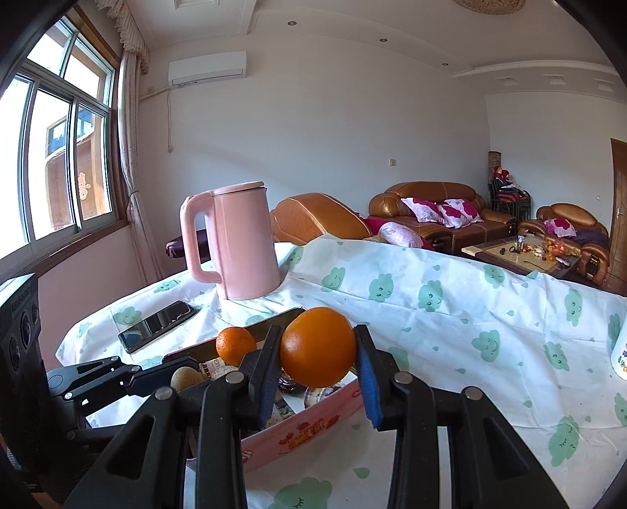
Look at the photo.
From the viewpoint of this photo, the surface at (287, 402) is 0.2 metres away.
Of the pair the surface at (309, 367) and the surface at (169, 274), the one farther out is the surface at (169, 274).
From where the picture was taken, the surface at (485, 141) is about 3.1 metres away.
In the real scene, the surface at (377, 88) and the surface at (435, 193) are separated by 1.5 metres, point to point.
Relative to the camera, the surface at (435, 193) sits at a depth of 2.7 metres.
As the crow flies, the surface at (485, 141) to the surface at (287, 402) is 5.0 metres.
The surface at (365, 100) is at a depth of 2.3 metres.
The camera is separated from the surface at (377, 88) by 2.3 metres.
